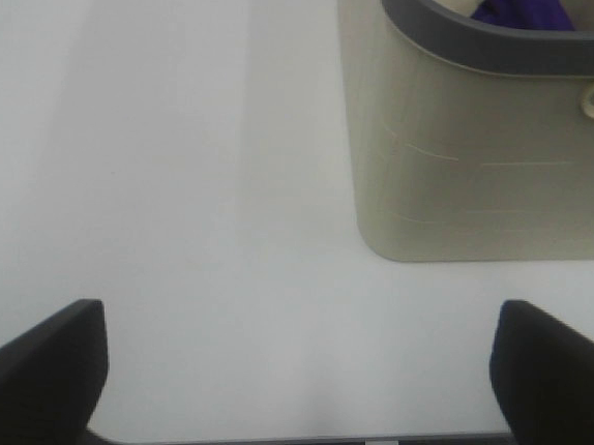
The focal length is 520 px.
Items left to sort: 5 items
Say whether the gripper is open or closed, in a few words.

Open

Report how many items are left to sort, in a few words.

5 items

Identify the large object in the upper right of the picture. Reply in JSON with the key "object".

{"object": "beige bin with a dark rim"}

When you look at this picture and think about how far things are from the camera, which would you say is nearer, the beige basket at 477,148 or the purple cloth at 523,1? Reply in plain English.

The beige basket is closest.

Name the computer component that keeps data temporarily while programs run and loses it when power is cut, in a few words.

RAM

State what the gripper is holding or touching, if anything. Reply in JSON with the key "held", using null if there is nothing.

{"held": null}

